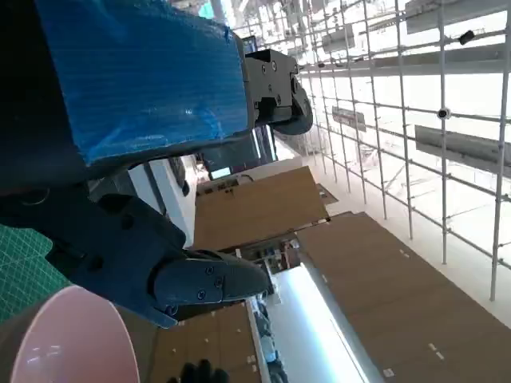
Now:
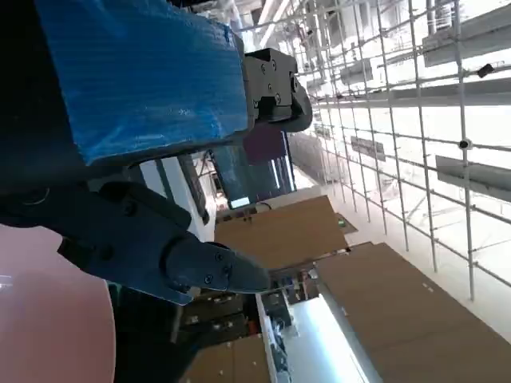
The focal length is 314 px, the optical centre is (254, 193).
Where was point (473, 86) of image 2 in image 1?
[453, 54]
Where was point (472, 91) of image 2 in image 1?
[452, 59]
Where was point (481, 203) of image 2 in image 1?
[457, 172]
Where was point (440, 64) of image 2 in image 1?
[422, 30]
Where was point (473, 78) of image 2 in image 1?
[455, 45]
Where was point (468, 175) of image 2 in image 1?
[445, 144]
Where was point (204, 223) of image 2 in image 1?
[184, 193]
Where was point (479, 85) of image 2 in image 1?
[460, 53]
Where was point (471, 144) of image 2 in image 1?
[449, 113]
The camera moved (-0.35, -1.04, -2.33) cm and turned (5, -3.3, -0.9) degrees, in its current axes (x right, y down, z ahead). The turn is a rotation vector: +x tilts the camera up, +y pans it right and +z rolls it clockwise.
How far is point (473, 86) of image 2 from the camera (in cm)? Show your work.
Match in image 1: (453, 54)
Lens distortion: small
Without the rotation = (453, 54) rotated by (-5, 3.3, 0.9) degrees = (474, 84)
Parallax in y = 84 - 86 = -2 px, too small to triangulate
Estimated depth ~ 248.9 cm
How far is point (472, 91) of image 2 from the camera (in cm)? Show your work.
Match in image 1: (452, 59)
Lens distortion: small
Without the rotation = (452, 59) rotated by (-5, 3.3, 0.9) degrees = (473, 89)
Parallax in y = 89 - 91 = -2 px, too small to triangulate
Estimated depth ~ 250.8 cm
